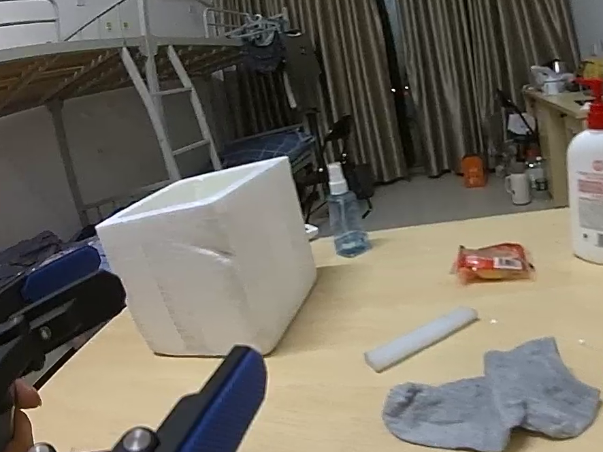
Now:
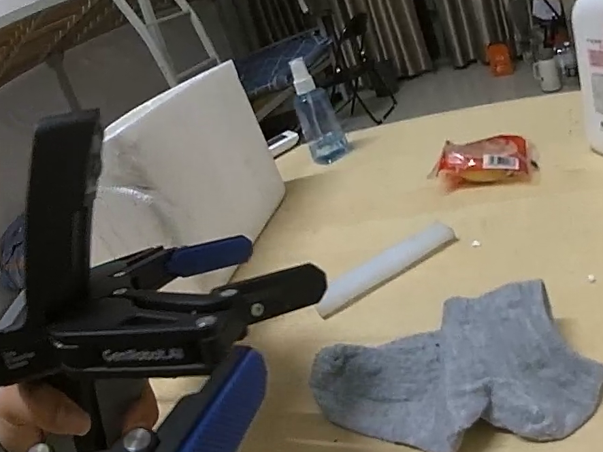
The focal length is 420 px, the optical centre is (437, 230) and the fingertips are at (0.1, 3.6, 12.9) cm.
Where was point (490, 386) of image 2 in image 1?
[526, 402]
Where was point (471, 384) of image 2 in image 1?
[514, 400]
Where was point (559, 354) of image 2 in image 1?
[568, 383]
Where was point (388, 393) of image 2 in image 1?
[446, 417]
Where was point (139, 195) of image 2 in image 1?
[219, 258]
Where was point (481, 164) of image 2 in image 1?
[492, 264]
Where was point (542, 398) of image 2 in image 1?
[560, 410]
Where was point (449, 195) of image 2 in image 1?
[465, 287]
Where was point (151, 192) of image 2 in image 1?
[230, 257]
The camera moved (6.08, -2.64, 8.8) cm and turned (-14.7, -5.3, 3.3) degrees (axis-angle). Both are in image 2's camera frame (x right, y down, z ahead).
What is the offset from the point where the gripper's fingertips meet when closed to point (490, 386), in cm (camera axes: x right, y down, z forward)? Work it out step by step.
Same point in image 1: (526, 402)
Lens distortion: too large to triangulate
Depth by eye ≈ 16.8 cm
Right of the camera ≈ 2.2 cm
Down from the camera ≈ 6.6 cm
From the fingertips = (right, down, depth) - fingertips = (2.2, 6.6, 16.8) - (0.1, 3.6, 12.9) = (2.1, 3.0, 3.9) cm
Between the fingers? no
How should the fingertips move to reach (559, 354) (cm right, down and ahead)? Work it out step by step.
Same point in image 1: (568, 383)
Lens distortion: too large to triangulate
Depth by eye ≈ 17.2 cm
Right of the camera ≈ 5.3 cm
Down from the camera ≈ 5.4 cm
From the fingertips = (right, down, depth) - fingertips = (5.3, 5.4, 17.2) - (0.1, 3.6, 12.9) = (5.2, 1.8, 4.3) cm
Between the fingers? no
